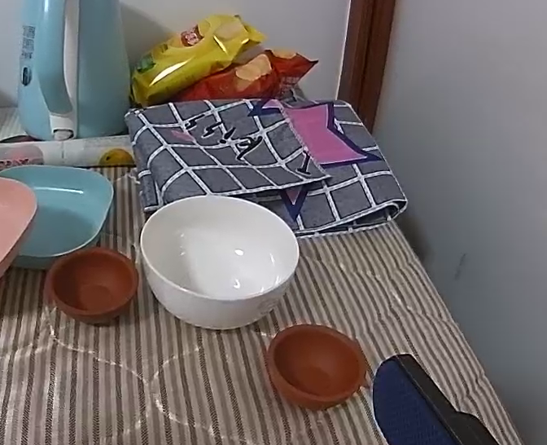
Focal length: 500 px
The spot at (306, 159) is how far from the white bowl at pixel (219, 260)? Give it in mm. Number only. 173
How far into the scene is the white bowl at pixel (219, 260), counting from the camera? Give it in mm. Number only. 421
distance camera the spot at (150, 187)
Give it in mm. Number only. 488
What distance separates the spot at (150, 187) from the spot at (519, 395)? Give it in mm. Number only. 468
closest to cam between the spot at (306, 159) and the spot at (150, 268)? spot at (150, 268)
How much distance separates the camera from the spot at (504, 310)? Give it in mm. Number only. 534
